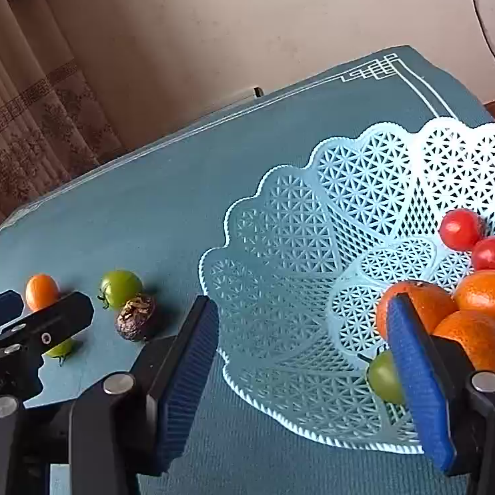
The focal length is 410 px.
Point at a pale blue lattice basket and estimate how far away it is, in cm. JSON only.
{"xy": [300, 271], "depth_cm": 25.3}
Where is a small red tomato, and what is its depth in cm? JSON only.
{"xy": [459, 229], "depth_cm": 22.9}
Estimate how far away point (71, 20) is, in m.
1.26
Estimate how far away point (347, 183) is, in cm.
28.1
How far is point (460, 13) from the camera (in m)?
1.41
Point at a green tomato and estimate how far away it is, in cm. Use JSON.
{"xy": [119, 287], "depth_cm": 30.0}
